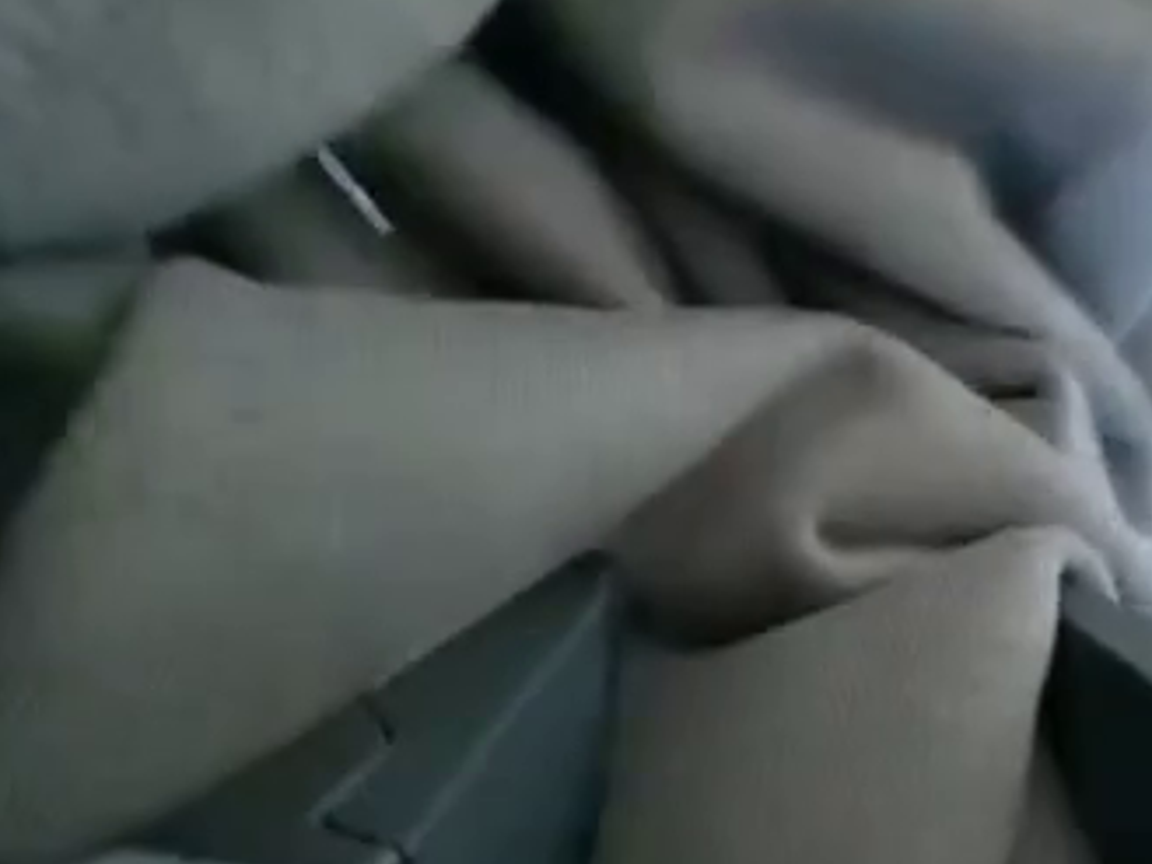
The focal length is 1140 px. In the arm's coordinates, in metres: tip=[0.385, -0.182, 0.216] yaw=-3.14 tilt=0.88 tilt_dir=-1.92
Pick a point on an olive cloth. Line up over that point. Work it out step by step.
Olive cloth: pixel (821, 578)
Spot straight below the gripper: (818, 648)
Offset right in the image: about -0.008 m
Offset up in the image: about 0.001 m
Image right, in the arm's axes = (cos(yaw), sin(yaw)) = (cos(-3.14), sin(-3.14)) = (-1.000, -0.002)
Image up, in the arm's axes = (-sin(yaw), cos(yaw)) = (0.002, -1.000)
Move = offset right * image right + offset up * image up = -0.008 * (-1.000, -0.002) + 0.001 * (0.002, -1.000) = (0.008, -0.001) m
Goal = tip + move = (0.385, -0.182) + (0.008, -0.001) = (0.393, -0.183) m
Length of the move = sqrt(0.008^2 + (-0.001)^2) = 0.008 m
Lined up before the move (within 0.02 m)? 0.008 < 0.02, so yes
